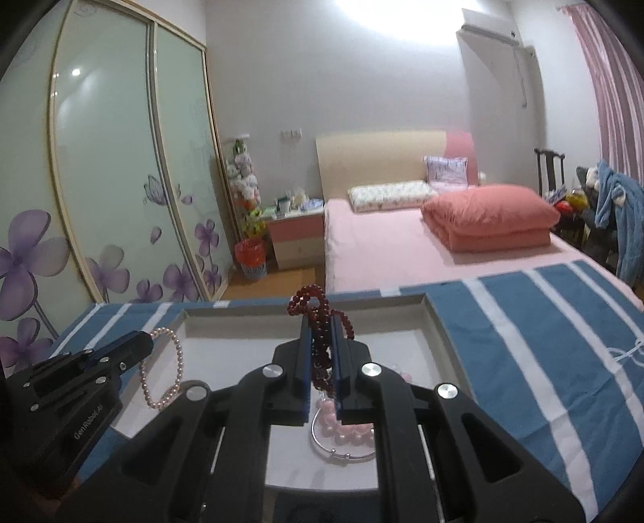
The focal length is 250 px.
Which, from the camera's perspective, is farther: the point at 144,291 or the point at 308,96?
the point at 308,96

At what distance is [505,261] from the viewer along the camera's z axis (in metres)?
0.892

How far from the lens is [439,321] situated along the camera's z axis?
8.98 inches

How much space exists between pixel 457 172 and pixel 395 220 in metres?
0.938

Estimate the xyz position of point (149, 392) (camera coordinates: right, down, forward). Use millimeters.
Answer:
(-200, 152, 207)

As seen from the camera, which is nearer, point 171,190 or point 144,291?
point 144,291

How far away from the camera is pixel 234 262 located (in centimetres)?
218.3

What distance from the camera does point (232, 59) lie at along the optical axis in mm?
1600

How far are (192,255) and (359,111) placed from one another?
69.44 inches

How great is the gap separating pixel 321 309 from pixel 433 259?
3.377 feet

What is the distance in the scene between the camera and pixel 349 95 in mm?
1776

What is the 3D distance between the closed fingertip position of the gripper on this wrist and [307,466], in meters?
0.122

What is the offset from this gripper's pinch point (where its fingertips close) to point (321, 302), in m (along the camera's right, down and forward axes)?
(-0.001, -0.015, 0.001)

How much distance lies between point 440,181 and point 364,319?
199.1 centimetres

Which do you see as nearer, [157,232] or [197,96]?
[157,232]

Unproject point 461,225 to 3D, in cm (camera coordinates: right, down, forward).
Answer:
(61.3, -16.3, 95.0)

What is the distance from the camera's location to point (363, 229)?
56.51 inches

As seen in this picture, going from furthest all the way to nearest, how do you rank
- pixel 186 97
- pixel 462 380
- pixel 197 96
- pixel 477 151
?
pixel 477 151 → pixel 197 96 → pixel 186 97 → pixel 462 380

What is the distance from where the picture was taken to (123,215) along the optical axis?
92.5cm

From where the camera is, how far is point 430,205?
1.314m

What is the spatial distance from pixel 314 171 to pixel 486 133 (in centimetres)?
178.7

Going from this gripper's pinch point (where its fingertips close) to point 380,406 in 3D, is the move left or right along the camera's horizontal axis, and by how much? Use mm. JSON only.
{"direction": "right", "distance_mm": 17}

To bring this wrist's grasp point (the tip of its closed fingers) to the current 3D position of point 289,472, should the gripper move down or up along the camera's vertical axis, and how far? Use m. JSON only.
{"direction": "down", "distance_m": 0.125}

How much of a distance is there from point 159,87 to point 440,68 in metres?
2.337

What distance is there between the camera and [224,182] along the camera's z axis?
6.747ft

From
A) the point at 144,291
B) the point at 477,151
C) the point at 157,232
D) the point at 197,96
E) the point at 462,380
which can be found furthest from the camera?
the point at 477,151

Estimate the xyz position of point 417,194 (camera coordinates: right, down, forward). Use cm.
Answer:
(70.3, -49.9, 166.5)
